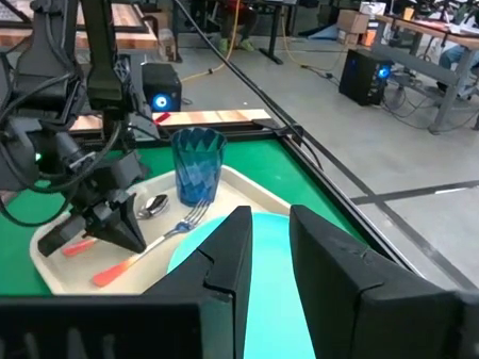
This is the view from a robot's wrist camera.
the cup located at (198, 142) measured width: 7.3cm.
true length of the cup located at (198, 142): 12.3cm.
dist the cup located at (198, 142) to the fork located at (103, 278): 25.6cm.
